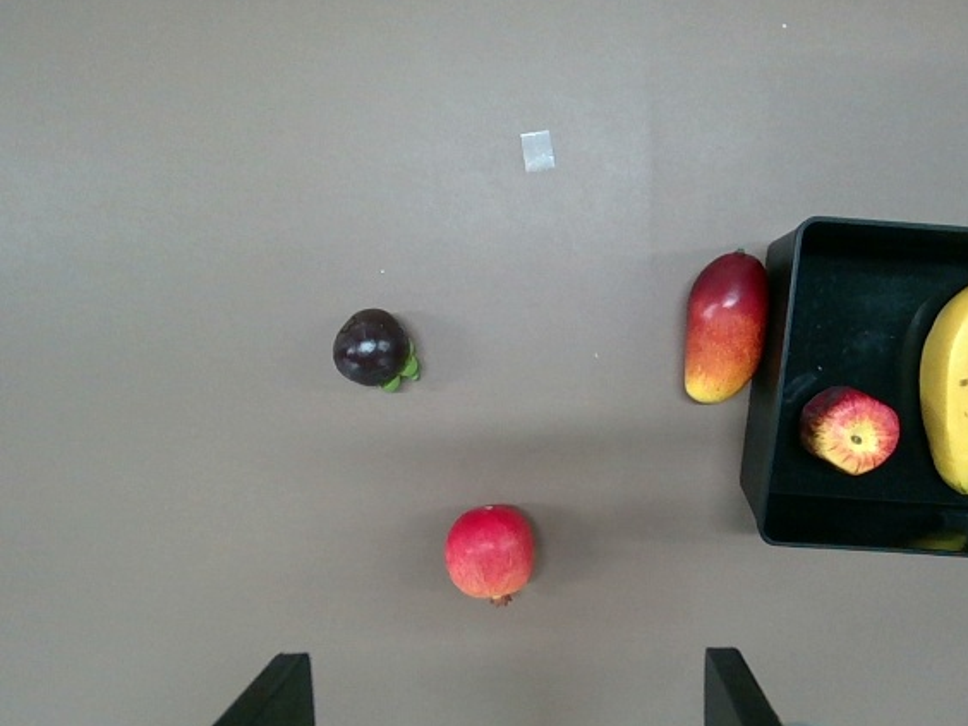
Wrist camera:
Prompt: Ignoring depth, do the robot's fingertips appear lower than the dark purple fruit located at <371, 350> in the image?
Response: yes

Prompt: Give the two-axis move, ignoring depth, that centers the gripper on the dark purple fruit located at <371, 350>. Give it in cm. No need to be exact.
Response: 13 centimeters left, 8 centimeters up

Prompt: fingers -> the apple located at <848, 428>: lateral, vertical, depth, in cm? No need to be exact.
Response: 24 centimeters right, 2 centimeters up, 36 centimeters forward

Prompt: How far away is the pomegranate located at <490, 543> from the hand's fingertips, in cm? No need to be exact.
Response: around 38 centimeters

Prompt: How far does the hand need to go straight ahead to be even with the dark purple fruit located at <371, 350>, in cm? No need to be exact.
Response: around 37 centimeters

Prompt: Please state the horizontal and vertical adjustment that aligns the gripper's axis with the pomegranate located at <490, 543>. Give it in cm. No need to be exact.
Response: 4 centimeters left, 8 centimeters down

